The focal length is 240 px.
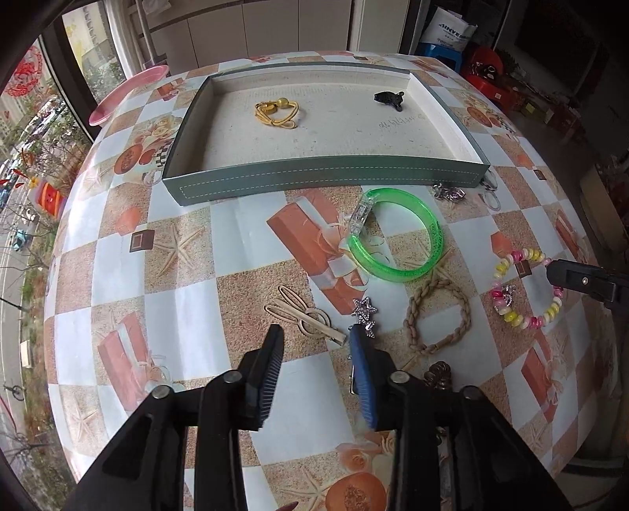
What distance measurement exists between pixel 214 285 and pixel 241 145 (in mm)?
143

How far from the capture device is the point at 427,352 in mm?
142

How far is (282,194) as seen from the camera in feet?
0.624

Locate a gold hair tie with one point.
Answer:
(277,114)

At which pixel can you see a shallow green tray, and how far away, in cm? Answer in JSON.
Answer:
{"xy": [326, 177], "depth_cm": 18.2}

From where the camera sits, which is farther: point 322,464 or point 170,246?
point 170,246

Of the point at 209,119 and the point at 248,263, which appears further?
the point at 209,119

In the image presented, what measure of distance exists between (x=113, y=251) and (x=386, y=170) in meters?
0.246

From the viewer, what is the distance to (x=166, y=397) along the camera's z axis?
6.1 centimetres

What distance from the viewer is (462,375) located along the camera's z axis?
0.460 ft

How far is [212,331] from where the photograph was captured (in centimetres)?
14.7

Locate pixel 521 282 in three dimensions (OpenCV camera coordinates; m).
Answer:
(0.193, 0.012, 0.169)

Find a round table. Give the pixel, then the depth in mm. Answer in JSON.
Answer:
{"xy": [188, 275], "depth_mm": 162}

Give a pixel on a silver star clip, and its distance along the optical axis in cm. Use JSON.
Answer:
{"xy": [365, 314], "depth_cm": 15.6}

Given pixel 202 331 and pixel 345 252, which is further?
pixel 345 252

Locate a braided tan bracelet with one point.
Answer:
(440, 314)

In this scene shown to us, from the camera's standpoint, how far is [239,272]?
164 millimetres

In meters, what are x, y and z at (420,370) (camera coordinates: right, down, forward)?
(0.069, 0.069, 0.143)

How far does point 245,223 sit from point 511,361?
0.246 meters

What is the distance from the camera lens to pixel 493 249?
180 mm

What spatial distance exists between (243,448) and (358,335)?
0.109 m

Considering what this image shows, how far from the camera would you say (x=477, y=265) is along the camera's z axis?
0.173 m

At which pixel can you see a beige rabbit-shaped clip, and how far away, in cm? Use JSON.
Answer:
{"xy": [302, 314], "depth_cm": 15.5}
